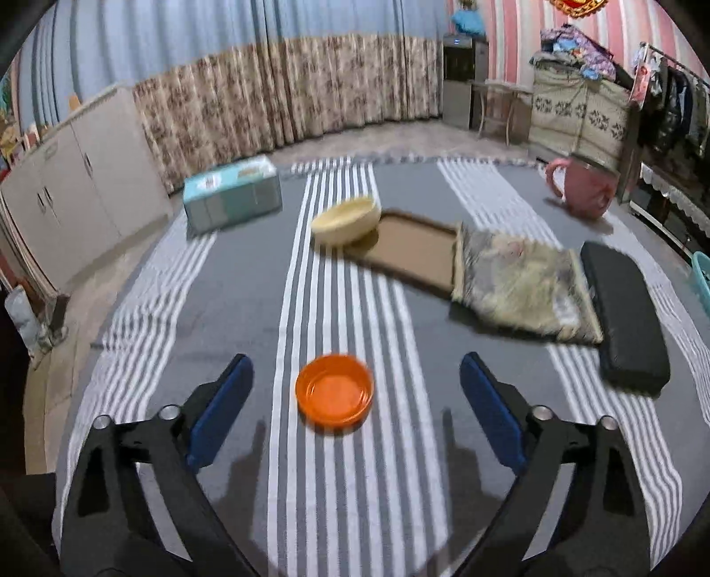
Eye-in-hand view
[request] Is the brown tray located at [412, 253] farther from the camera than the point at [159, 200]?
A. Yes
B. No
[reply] B. No
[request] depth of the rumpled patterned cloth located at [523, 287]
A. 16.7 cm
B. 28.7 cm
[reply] A. 16.7 cm
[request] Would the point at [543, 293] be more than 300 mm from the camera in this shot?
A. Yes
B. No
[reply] B. No
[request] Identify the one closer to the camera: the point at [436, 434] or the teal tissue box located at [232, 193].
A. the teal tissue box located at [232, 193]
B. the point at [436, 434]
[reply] B. the point at [436, 434]
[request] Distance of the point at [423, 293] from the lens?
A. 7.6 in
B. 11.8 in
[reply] A. 7.6 in
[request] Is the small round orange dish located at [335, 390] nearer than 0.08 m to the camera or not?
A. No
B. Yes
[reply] A. No
